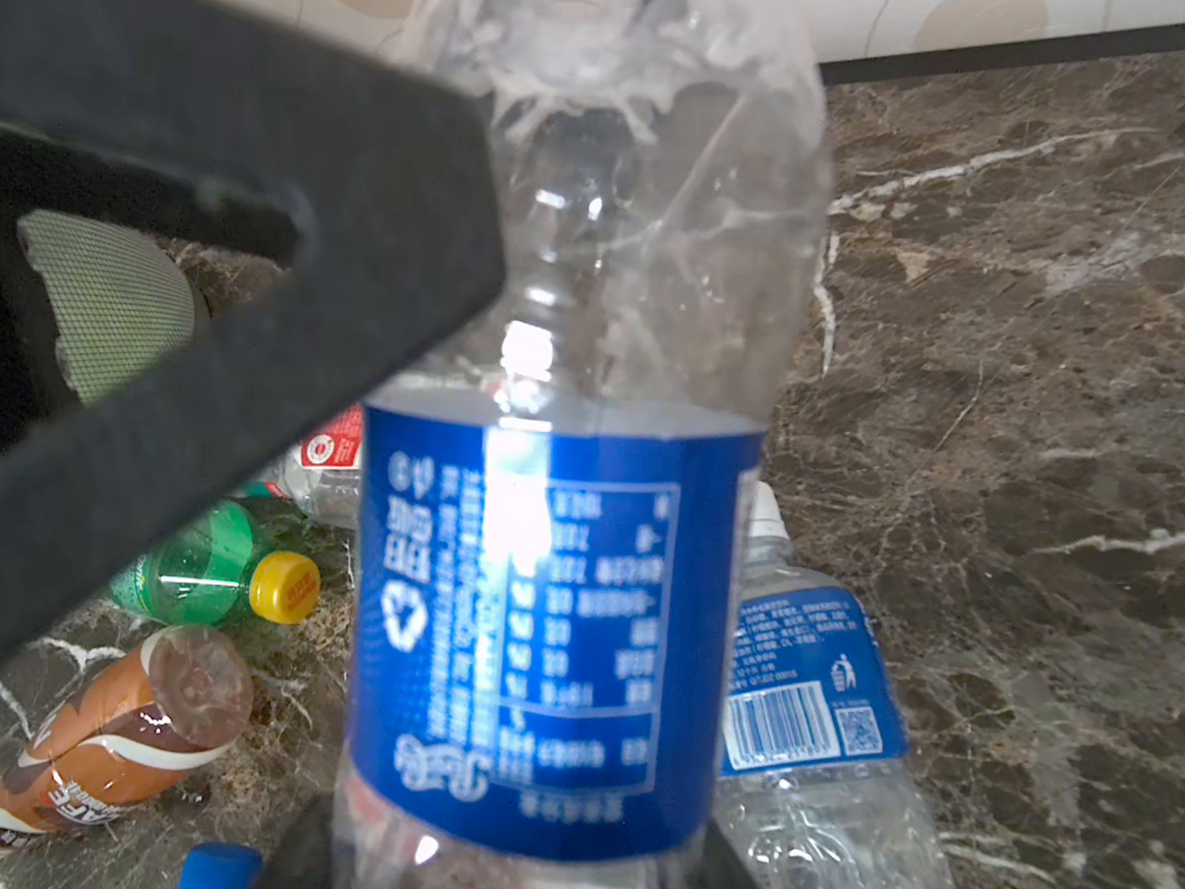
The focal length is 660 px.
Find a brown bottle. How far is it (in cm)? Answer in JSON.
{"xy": [161, 711], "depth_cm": 27.0}
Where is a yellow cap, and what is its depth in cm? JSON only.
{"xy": [285, 584], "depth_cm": 29.7}
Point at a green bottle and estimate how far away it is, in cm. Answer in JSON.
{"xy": [213, 571], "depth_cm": 31.1}
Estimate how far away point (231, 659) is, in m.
0.311
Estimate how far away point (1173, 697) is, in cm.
20.8
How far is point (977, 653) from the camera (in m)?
0.231
